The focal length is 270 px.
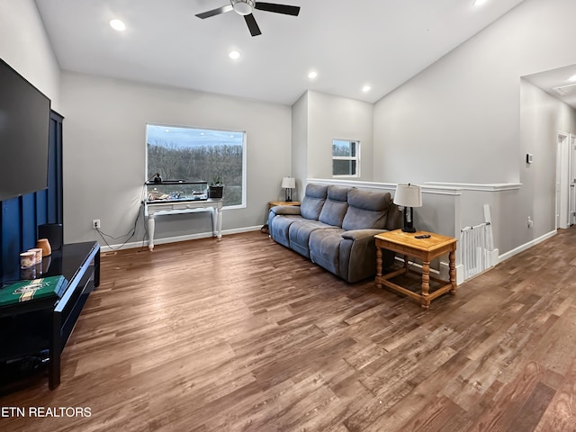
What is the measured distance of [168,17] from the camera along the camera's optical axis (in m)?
3.28

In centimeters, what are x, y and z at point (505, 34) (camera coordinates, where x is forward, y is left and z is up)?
(400, -325, 272)

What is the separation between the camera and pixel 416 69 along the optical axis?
17.1ft

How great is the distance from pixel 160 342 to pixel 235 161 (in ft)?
13.5

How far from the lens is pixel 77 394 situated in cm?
154

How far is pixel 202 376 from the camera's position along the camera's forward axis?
66.4 inches

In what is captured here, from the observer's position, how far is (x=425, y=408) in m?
1.44

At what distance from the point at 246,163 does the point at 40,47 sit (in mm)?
3305

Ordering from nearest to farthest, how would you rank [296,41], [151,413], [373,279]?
[151,413] < [373,279] < [296,41]

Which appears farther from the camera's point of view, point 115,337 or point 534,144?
point 534,144

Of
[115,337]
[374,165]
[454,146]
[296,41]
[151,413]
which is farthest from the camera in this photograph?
[374,165]

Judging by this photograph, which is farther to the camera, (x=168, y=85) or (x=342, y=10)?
(x=168, y=85)

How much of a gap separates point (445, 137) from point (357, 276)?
3.66m

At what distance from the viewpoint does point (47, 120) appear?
248cm

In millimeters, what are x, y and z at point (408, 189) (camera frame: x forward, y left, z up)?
(2920, -1312, 290)

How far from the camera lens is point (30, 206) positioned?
2725mm

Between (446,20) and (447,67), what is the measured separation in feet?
3.45

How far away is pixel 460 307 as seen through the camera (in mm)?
2520

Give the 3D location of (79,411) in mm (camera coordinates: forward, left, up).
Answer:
(1436, 1119, -1051)

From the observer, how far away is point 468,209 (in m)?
3.84

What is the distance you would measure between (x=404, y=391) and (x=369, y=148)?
579 centimetres

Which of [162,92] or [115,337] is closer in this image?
[115,337]

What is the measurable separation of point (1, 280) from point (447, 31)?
6133 millimetres
